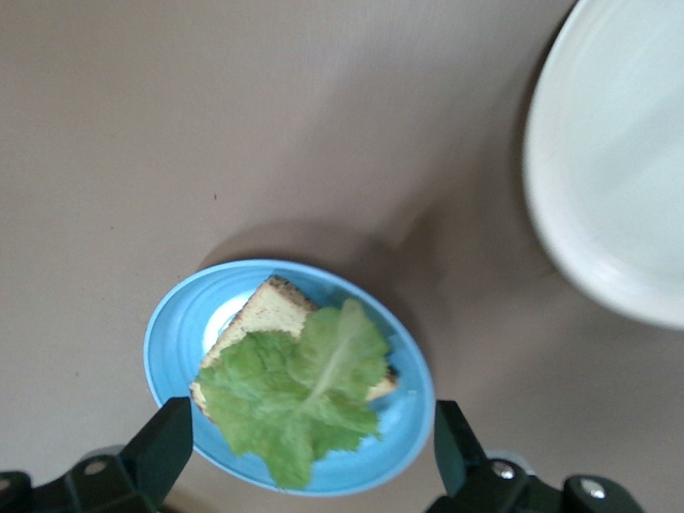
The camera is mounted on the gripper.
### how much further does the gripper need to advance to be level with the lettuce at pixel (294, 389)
94 mm

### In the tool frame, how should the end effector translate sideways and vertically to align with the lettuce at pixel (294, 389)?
left: 20 mm, then down: 34 mm

